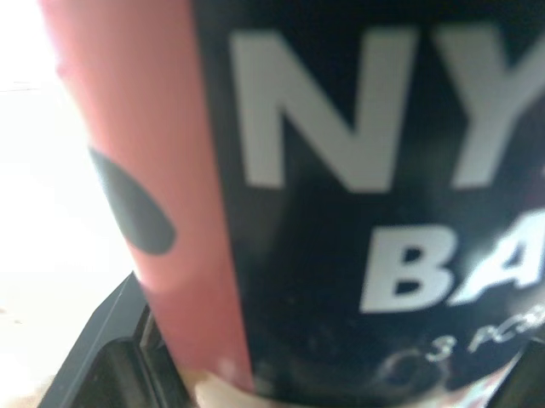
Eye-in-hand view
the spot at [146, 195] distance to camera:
6 cm.
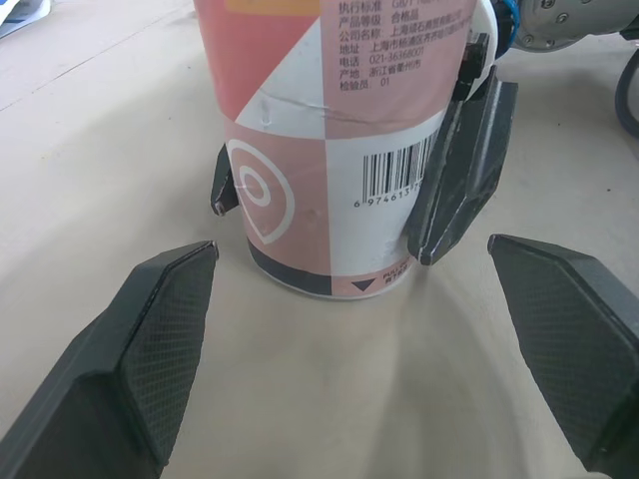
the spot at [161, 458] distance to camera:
7 cm.
